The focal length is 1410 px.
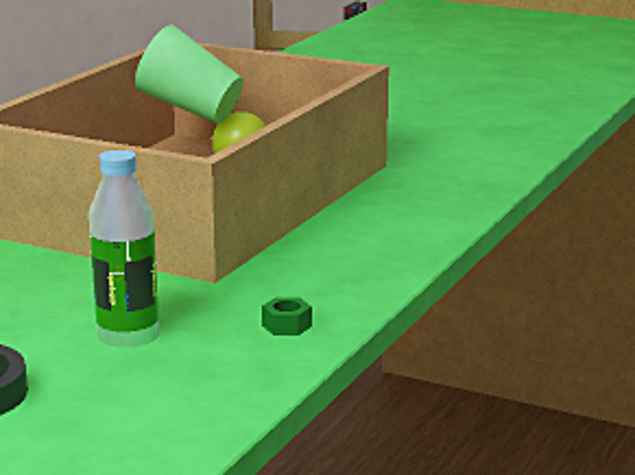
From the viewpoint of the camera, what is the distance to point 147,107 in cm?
172.5

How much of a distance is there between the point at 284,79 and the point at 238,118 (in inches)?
4.07

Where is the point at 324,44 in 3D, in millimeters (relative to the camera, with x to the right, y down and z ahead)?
(9, -303, 2247)

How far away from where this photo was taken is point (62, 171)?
1.392 metres

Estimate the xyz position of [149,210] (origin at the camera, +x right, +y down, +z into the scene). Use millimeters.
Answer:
(-143, -23, 1195)

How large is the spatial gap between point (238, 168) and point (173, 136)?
44.6cm

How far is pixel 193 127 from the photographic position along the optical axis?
177.7cm

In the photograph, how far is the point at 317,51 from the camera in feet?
7.243

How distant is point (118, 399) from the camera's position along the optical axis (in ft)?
3.697

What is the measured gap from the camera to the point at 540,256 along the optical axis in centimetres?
262.6

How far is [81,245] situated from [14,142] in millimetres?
121

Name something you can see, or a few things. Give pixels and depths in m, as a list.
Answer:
- nut (286, 317): 1.234 m
- bottle (123, 256): 1.186 m

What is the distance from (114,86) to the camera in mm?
1654

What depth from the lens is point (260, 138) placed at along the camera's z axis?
1.386 metres
